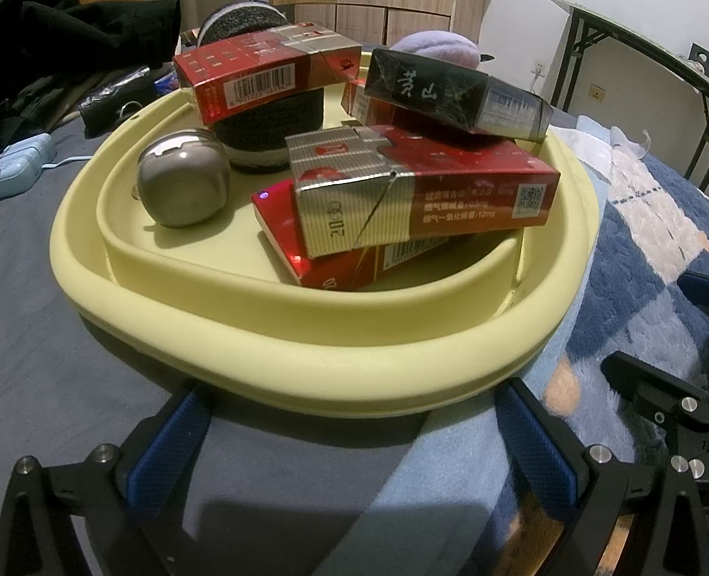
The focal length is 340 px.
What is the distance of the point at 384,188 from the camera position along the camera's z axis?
8.5 centimetres

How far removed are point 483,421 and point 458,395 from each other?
0.087ft

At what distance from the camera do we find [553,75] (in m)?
1.335

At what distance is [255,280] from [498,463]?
93mm

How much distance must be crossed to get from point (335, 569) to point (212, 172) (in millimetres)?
156

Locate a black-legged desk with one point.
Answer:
(637, 43)

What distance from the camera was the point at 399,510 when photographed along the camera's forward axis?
0.262 feet

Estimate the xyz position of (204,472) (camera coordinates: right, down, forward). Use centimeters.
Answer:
(-4.6, 5.7, 8.5)

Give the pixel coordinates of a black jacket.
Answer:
(2,56)

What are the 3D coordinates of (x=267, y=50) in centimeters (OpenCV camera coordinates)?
(-4.2, -11.4, 12.8)

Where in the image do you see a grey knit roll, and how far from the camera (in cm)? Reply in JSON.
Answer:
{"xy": [268, 126], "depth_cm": 15.6}

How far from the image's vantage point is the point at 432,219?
0.310ft

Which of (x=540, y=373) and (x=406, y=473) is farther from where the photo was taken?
(x=540, y=373)

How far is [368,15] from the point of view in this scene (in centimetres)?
138.2

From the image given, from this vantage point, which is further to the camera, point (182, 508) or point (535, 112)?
point (535, 112)

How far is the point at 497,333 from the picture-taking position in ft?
0.272

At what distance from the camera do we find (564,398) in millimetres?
102

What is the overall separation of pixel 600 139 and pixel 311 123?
249 millimetres

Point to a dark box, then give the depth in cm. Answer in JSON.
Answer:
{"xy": [458, 94], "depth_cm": 9.4}

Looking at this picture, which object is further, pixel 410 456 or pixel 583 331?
pixel 583 331

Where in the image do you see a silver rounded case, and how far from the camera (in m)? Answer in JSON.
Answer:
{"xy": [184, 178], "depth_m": 0.128}

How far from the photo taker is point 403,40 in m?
0.141

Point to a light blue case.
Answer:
(13, 167)
